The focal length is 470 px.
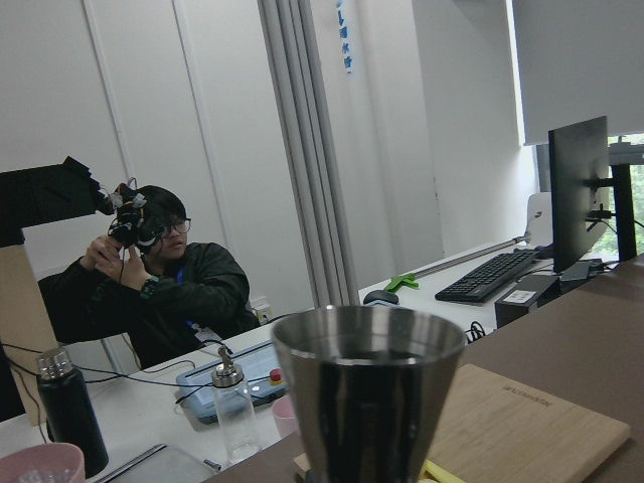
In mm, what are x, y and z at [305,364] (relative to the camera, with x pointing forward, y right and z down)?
(100, -4, 26)

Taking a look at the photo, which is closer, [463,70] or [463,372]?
[463,372]

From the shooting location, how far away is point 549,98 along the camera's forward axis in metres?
2.84

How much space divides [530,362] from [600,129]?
855 millimetres

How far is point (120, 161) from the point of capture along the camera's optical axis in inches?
94.59

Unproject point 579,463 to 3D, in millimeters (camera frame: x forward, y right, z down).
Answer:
(501, 276, 236)

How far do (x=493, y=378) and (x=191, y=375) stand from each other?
684 mm

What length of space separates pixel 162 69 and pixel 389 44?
1.23 m

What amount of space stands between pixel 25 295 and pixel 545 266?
1427 millimetres

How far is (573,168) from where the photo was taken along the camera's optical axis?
107.5 cm

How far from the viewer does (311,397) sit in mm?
102

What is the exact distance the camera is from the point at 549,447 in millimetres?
532

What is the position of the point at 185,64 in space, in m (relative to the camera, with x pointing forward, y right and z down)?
(2.551, -0.746, -0.978)

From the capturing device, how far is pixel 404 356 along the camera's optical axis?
126mm

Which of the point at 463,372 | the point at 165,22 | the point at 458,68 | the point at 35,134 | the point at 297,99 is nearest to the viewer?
the point at 297,99

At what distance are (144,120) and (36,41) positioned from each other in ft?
1.87

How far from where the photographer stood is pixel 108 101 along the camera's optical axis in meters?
2.34

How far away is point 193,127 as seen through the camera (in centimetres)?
259.3

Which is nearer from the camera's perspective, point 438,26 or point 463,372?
point 463,372

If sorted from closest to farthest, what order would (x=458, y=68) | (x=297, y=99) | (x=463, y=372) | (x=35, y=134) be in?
(x=297, y=99) → (x=463, y=372) → (x=35, y=134) → (x=458, y=68)

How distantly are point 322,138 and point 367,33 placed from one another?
2.30 meters

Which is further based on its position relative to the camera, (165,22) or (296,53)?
(165,22)

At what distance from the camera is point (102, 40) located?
2313 millimetres
